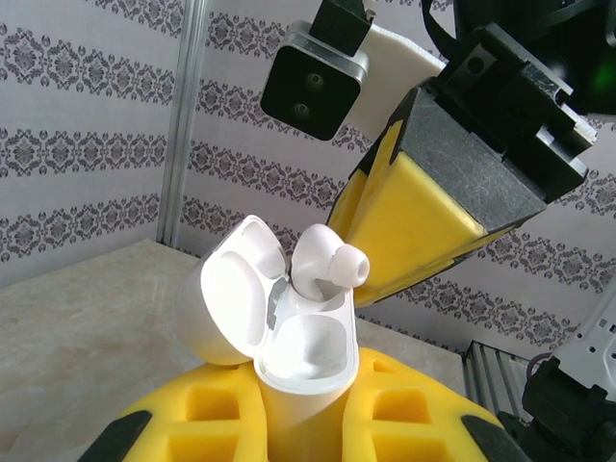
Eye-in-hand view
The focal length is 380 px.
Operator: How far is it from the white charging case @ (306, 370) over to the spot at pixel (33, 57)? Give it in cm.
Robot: 65.5 centimetres
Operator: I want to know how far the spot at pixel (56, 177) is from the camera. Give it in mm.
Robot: 620 millimetres
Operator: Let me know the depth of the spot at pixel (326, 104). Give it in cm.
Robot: 17.6 centimetres
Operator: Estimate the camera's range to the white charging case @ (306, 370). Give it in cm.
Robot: 7.8 centimetres
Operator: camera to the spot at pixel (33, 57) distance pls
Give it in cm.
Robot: 53.2 centimetres
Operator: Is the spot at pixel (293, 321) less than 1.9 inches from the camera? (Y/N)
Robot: N
